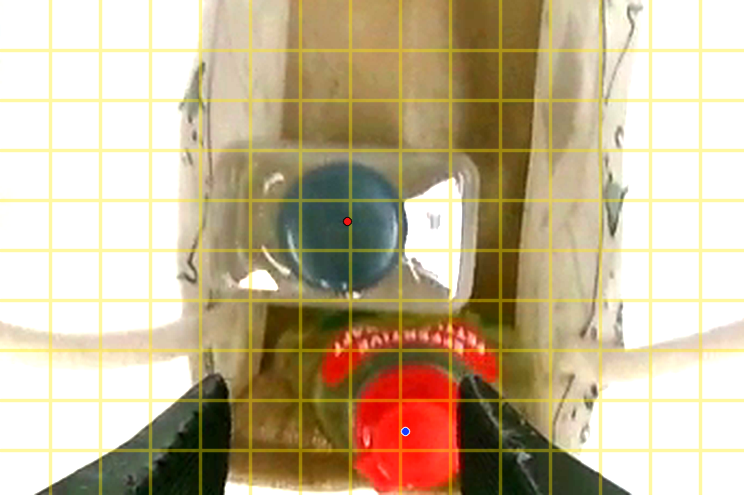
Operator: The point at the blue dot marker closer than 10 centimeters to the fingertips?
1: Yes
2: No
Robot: 1: Yes
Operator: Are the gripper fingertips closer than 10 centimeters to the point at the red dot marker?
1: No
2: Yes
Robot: 2: Yes
